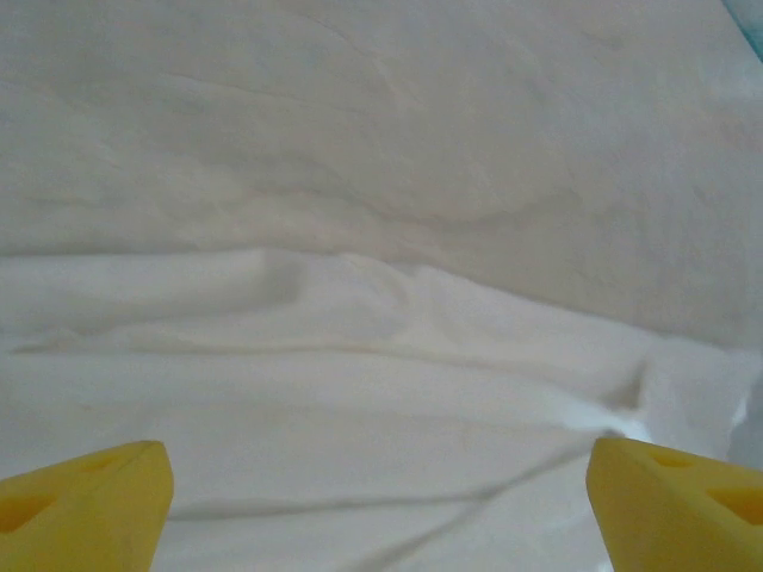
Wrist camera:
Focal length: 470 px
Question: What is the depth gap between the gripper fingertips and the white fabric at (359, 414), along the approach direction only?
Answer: 13.2 cm ahead.

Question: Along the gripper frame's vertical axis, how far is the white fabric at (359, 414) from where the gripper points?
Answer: Go 10.2 cm down.

